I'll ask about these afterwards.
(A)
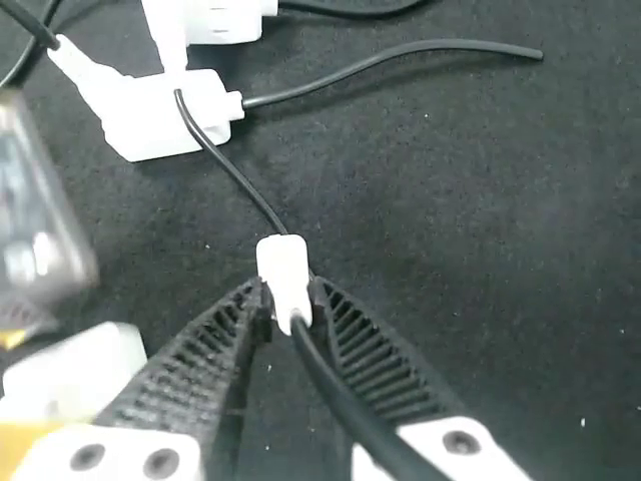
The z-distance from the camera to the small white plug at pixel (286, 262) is 13.3 centimetres.
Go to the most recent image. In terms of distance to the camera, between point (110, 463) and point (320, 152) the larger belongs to point (320, 152).
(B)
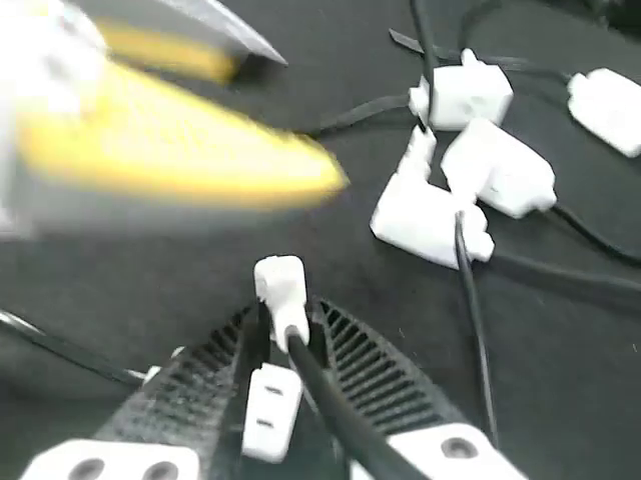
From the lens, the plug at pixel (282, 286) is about 13.0 centimetres away.
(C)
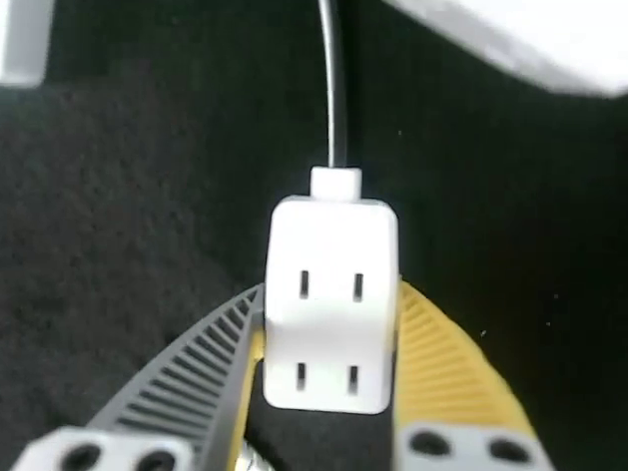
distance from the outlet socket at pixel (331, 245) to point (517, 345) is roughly 6.3 centimetres
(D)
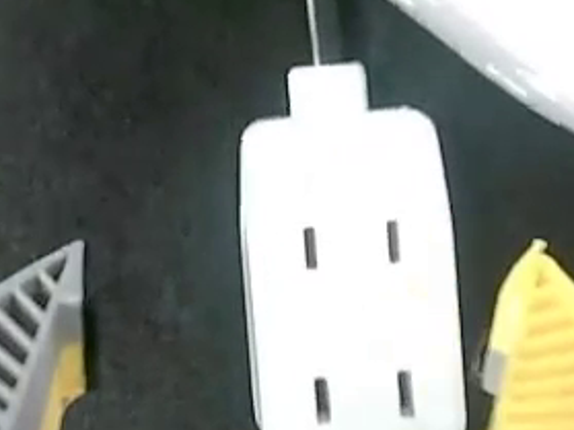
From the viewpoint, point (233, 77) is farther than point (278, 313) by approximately 2.1 centimetres.
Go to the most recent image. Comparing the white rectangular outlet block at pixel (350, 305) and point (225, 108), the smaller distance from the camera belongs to the white rectangular outlet block at pixel (350, 305).
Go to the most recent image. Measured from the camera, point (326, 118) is 12.9 centimetres away.
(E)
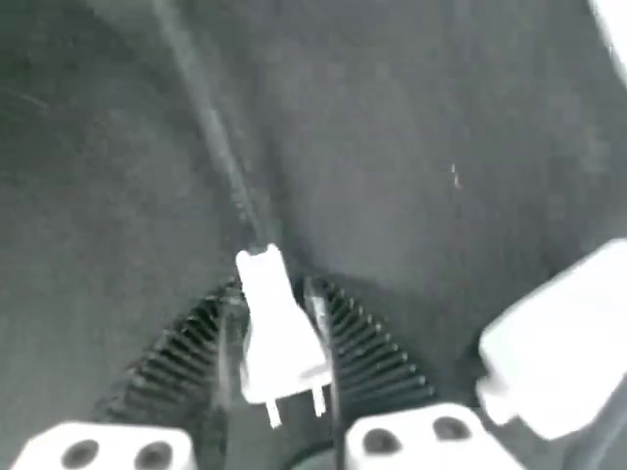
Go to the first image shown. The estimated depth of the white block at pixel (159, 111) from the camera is 18.2 centimetres.
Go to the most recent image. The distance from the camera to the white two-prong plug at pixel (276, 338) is 11.2 centimetres.
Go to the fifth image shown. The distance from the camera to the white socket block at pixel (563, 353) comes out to 11.5 centimetres.
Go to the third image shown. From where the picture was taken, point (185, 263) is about 11.8 centimetres away.
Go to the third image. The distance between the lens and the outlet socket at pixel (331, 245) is 10.1 centimetres.
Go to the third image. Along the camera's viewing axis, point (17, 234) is 11.5 centimetres out.
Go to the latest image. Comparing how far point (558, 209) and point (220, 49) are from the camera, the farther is point (558, 209).
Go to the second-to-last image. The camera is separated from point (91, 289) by 15.2 centimetres.
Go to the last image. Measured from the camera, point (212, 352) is 9.6 centimetres away.
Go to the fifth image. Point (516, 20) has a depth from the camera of 10.2 centimetres.
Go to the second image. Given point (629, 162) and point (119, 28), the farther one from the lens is point (629, 162).
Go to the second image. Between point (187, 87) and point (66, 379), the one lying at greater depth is point (187, 87).
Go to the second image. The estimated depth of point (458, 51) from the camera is 32.6 centimetres.
